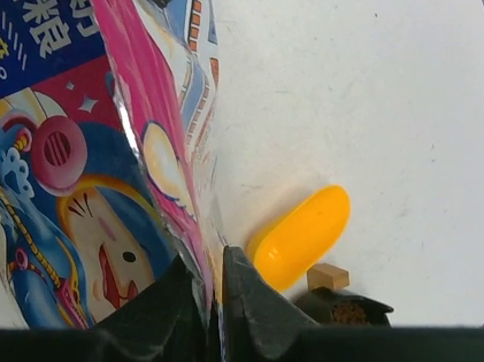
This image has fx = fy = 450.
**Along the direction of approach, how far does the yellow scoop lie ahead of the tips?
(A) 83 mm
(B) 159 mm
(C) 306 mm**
(B) 159 mm

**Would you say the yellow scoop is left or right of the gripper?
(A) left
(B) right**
(B) right

